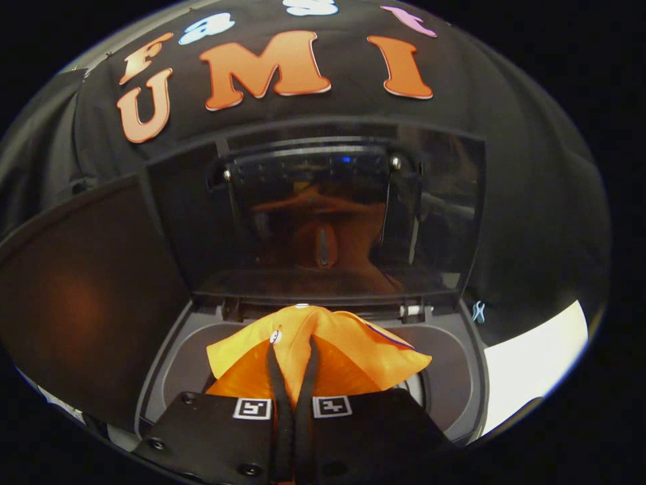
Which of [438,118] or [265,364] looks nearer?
[265,364]

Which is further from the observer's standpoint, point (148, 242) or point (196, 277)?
point (196, 277)

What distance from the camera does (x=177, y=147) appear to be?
53.2 centimetres

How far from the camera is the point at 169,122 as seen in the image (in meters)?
0.478

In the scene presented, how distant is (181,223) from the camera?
0.747 feet

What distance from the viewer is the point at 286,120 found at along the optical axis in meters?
0.520

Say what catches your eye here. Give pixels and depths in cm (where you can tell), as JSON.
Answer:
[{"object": "orange garment", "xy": [328, 350], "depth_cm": 11.3}, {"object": "dark brown panel", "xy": [79, 303]}]

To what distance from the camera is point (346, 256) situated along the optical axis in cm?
24.5

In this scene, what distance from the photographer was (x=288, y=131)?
0.538 m

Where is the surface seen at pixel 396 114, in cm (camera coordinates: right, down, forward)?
(23.6, -43.5, 50.9)

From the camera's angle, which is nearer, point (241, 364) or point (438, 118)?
point (241, 364)

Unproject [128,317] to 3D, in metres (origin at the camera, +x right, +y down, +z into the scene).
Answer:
(-0.235, 0.107, 0.167)

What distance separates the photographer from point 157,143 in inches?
20.22

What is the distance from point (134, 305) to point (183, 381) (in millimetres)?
129

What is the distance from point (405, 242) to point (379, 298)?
3.62 inches

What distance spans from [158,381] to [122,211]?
25.4 cm

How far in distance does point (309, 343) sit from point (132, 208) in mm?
278

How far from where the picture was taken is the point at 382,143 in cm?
18.8
